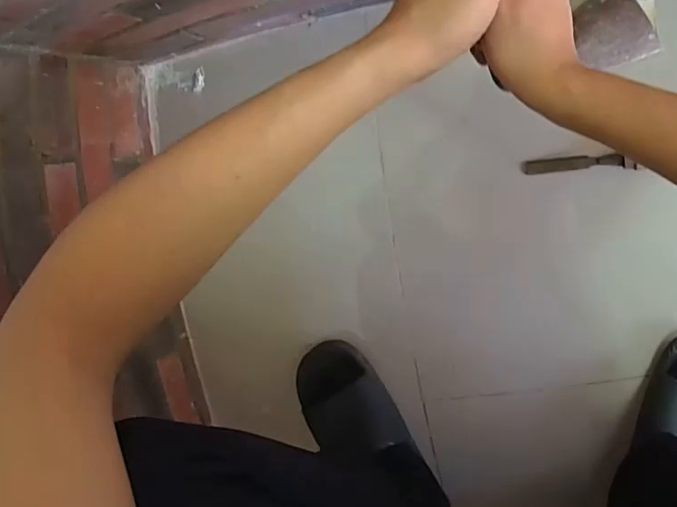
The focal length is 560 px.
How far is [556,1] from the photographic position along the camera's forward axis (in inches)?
12.31

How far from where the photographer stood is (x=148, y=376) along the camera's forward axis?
621 millimetres

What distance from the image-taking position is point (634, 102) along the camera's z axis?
283 mm

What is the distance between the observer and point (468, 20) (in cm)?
30.3

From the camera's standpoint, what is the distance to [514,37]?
311mm

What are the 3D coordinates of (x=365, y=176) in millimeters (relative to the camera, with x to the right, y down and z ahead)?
(30, -88, 633)

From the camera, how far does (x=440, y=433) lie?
658 millimetres

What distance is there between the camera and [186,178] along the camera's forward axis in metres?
0.296

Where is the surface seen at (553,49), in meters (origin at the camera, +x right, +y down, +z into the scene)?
(0.129, -0.130, 0.312)

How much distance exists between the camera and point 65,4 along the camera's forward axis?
0.436 metres

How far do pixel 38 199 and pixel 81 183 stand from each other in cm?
7.7

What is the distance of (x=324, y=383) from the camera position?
0.685 metres

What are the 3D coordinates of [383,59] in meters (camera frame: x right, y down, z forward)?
(0.022, -0.111, 0.305)
